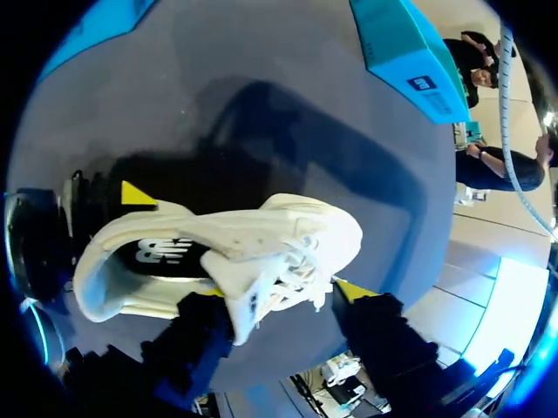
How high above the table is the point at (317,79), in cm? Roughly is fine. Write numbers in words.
Zero centimetres
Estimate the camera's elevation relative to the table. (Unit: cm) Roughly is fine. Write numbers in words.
Twenty centimetres
